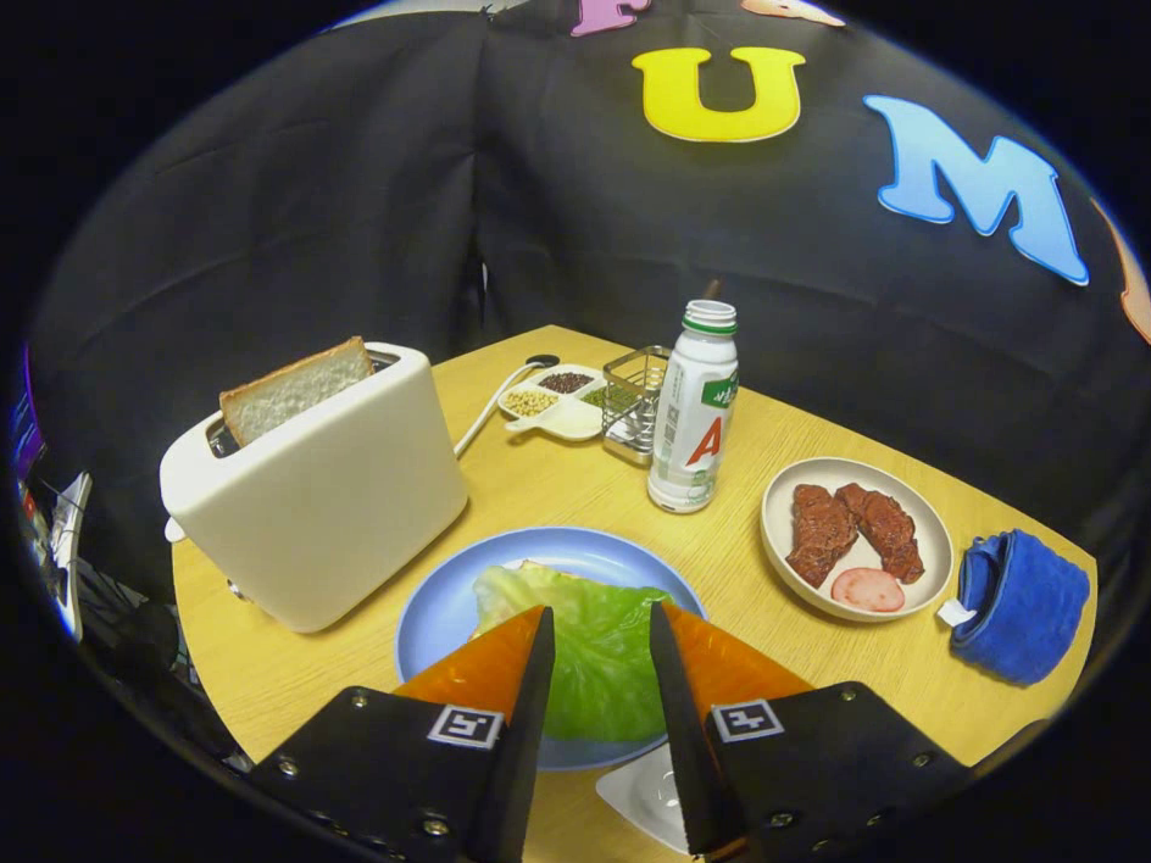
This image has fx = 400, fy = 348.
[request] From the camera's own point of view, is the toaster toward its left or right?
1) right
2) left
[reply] 2
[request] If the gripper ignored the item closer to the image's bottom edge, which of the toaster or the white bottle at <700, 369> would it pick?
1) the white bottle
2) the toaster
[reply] 1
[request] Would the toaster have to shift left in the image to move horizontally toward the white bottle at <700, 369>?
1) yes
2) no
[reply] 2
